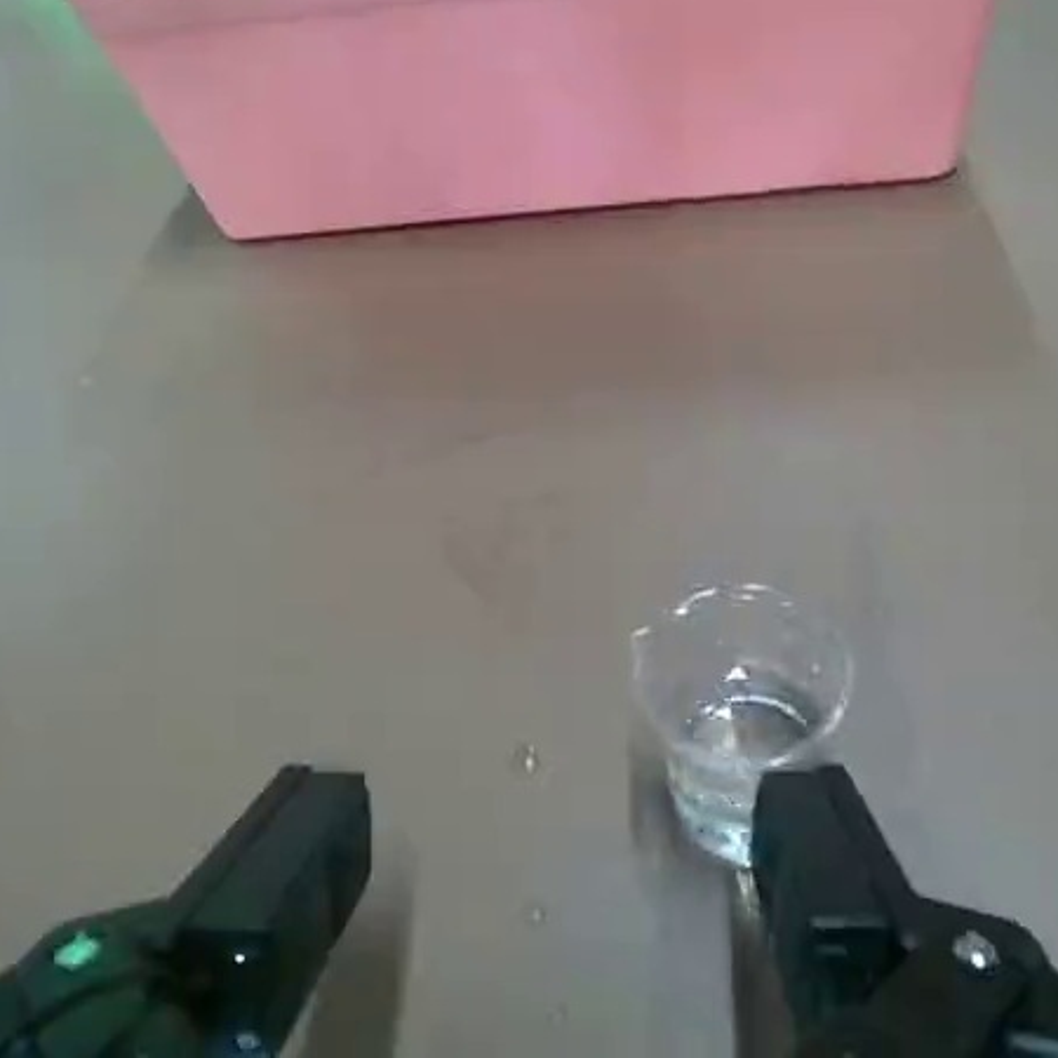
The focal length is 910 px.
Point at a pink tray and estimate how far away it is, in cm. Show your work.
Location: (332, 81)
Edge pixels: (130, 83), (972, 83)
Size in the image = 972 - 130 = 842 px
True size ≈ 29.8 cm
Depth = focal length × true size / size in the image = 910 × 29.8 / 842 = 32.2 cm
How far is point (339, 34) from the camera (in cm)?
30.6
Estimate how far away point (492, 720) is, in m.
0.22
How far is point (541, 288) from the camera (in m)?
0.33
